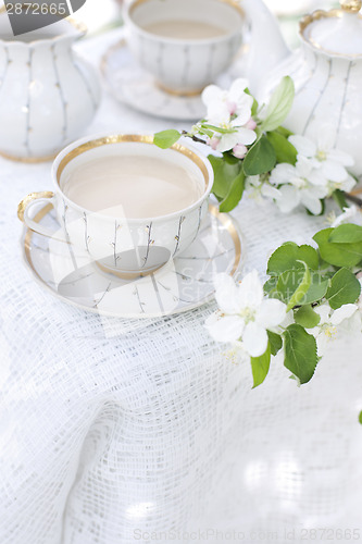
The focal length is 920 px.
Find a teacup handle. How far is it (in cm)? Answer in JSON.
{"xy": [35, 204], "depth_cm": 58.9}
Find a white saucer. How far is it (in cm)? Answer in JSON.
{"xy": [139, 292], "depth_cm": 59.0}
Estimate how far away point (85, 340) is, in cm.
57.2
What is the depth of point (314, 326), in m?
0.551
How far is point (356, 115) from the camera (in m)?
0.645
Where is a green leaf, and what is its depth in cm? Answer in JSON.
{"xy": [300, 353], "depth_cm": 54.7}
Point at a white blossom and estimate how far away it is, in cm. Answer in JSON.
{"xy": [245, 313], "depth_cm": 52.4}
